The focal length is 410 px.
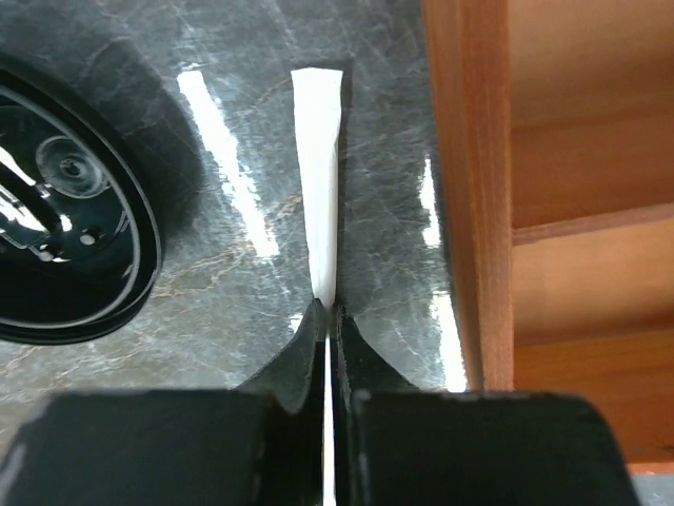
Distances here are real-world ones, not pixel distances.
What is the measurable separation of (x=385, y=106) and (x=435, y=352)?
0.324 ft

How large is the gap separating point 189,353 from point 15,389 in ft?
0.325

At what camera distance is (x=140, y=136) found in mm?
117

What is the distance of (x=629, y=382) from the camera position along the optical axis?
13.0 centimetres

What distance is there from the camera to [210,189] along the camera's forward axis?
0.126 m

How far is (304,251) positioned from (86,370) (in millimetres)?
125

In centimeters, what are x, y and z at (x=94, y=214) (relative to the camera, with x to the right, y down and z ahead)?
(-7.5, -1.2, 12.8)

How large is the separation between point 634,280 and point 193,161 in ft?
0.469

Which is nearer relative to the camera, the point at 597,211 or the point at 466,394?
the point at 466,394

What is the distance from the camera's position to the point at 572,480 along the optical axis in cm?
3.0

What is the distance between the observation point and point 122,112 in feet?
0.372

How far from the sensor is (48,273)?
0.138 m

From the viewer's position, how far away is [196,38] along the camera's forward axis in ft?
0.332

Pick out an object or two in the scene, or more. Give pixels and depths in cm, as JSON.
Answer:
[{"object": "glossy black lid", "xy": [63, 200], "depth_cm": 12.6}, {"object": "white strip", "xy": [318, 180], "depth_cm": 11.9}]

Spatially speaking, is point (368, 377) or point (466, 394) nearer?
point (466, 394)

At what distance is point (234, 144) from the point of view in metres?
0.117

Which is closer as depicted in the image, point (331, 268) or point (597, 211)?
point (597, 211)

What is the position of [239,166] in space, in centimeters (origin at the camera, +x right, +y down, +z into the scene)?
(-2.8, -2.6, 12.1)
